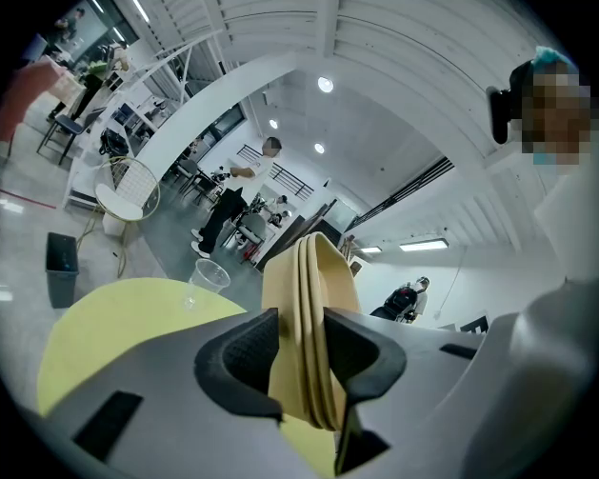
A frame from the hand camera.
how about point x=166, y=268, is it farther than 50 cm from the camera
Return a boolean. true
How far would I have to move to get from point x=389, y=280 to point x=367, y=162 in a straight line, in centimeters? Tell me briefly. Estimated: 454 cm.
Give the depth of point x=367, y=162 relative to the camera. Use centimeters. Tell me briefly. About 503 cm from the camera.
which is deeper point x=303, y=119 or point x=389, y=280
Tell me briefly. Looks like point x=303, y=119.
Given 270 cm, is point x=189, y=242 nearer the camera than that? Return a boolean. true
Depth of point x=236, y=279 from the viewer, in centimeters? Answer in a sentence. Its depth is about 170 cm.
